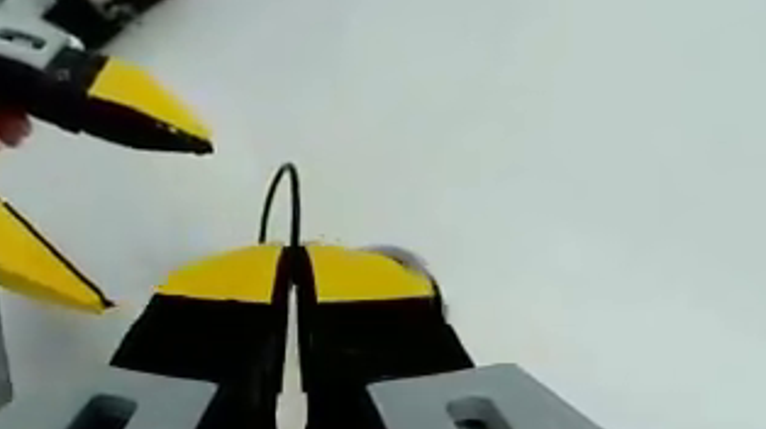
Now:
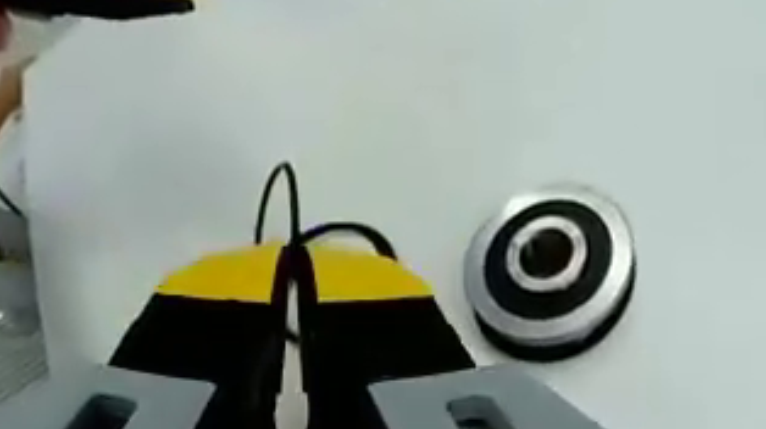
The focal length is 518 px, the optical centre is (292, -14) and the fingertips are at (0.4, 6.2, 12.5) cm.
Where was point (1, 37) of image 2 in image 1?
[17, 137]
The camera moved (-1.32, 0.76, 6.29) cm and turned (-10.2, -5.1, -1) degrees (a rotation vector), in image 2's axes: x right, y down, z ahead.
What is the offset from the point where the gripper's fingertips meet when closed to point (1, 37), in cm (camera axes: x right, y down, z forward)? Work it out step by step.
In image 1: (17, 137)
Lens distortion: too large to triangulate
Depth by eye ≈ 21.5 cm
Right of the camera ≈ -13.7 cm
Down from the camera ≈ 2.4 cm
Offset = (right, down, depth) - fingertips = (-13.7, 2.4, 21.5) - (0.4, 6.2, 12.5) = (-14.1, -3.8, 9.0) cm
Between the fingers? no
